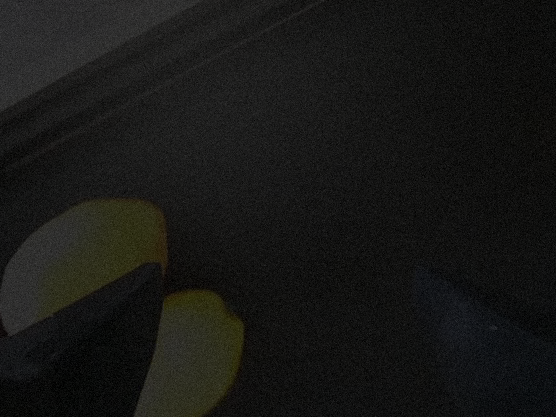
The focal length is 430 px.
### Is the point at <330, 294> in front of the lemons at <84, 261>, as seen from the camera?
no

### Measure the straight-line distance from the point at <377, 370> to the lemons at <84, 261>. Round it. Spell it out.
fifteen centimetres

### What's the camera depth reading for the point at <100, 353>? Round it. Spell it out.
seven centimetres

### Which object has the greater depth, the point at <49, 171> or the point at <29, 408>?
the point at <49, 171>

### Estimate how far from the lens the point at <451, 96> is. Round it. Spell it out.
twenty-two centimetres

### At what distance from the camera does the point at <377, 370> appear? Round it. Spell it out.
twenty-one centimetres

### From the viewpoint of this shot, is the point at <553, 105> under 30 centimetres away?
yes

